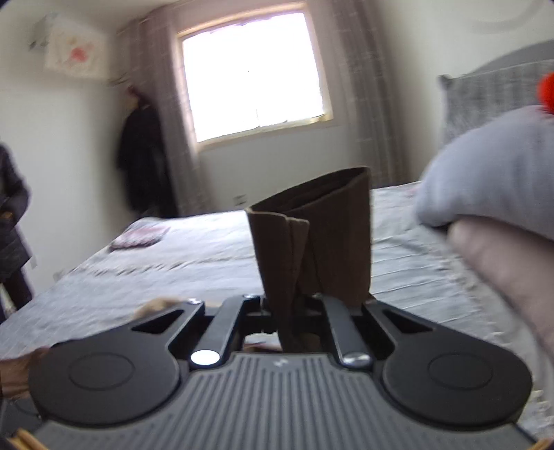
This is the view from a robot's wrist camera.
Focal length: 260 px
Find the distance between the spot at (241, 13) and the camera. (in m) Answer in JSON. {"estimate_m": 1.96}
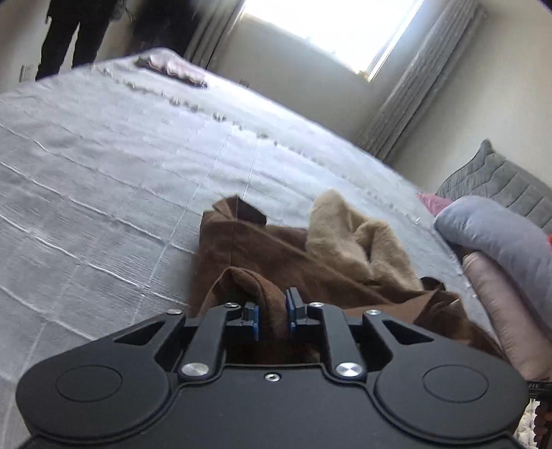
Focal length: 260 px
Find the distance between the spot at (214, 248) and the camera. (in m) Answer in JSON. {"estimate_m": 0.25}
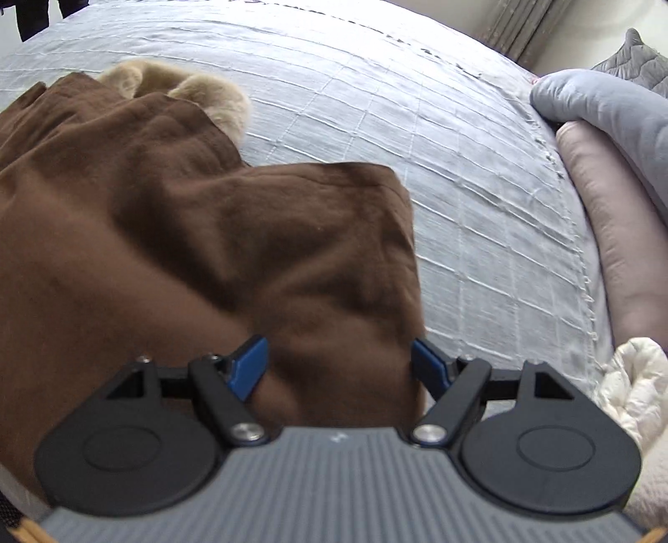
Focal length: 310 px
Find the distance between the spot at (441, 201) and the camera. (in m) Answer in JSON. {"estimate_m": 0.33}
